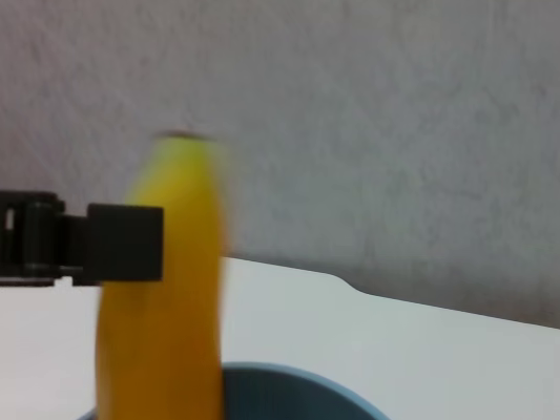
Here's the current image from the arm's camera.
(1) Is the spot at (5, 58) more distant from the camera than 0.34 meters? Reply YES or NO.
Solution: YES
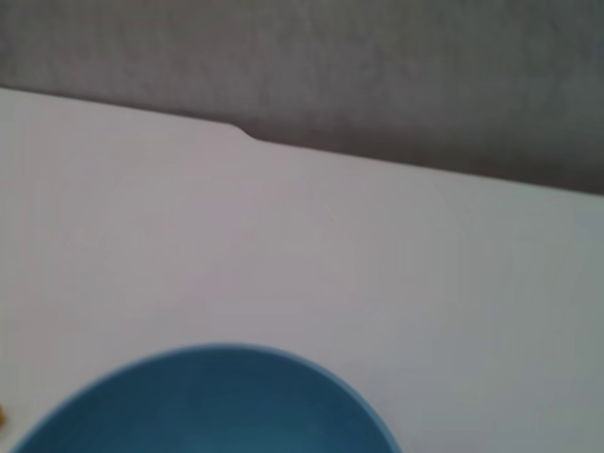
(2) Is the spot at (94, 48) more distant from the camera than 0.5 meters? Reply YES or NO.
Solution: YES
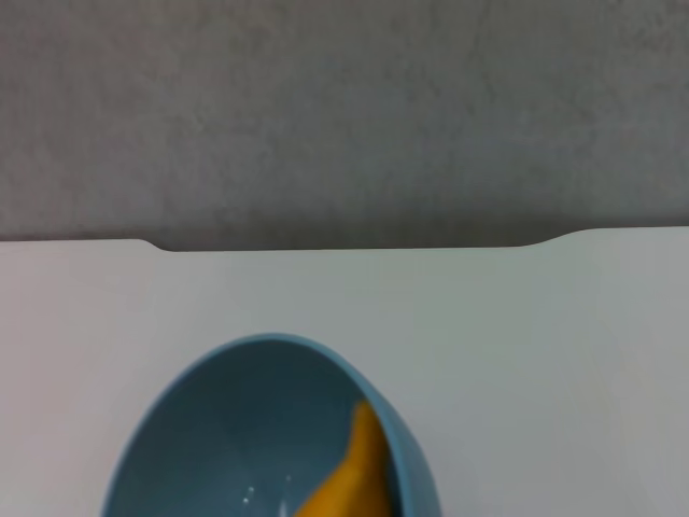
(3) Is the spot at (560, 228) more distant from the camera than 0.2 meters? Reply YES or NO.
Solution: YES
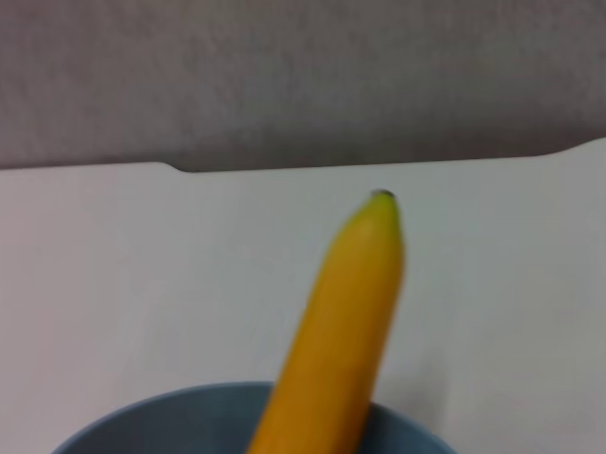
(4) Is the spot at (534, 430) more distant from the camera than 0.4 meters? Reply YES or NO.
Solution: NO
